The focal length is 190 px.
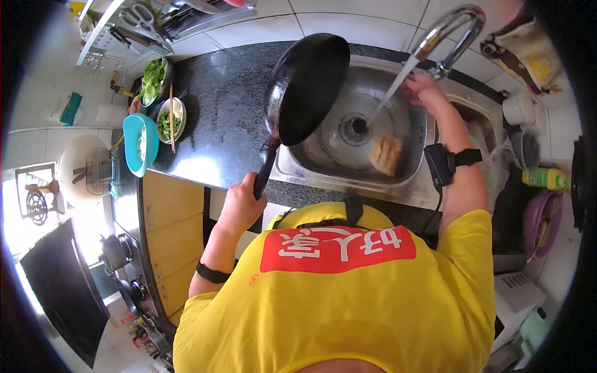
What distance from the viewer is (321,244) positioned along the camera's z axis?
0.24 m

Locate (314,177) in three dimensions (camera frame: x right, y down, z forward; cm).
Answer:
(4.9, -2.0, 50.8)

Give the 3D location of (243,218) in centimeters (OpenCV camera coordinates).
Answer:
(-8.8, 5.7, 31.5)

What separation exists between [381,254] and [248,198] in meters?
0.23

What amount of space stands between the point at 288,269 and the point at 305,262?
0.069ft

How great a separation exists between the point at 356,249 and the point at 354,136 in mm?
437

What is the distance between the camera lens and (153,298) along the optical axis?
2.895 feet

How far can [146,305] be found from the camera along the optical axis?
93.3 cm

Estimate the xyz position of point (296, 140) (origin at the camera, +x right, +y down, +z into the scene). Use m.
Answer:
(0.003, -0.107, 0.451)

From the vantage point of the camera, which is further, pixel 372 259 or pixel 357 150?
pixel 357 150

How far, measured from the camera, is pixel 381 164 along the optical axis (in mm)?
527

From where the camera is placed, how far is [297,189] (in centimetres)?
52.3

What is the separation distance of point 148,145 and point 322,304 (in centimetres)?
76.9

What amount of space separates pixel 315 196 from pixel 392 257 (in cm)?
33.0

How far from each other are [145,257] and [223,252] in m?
1.00

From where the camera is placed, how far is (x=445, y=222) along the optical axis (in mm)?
248

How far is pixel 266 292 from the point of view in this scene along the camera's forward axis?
0.582ft

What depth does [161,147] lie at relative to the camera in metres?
0.67

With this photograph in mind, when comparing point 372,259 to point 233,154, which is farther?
point 233,154

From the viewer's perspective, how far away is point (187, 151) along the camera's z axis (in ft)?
2.05
